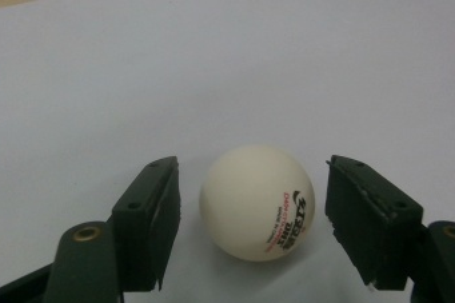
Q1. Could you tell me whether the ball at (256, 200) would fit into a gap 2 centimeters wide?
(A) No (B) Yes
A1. A

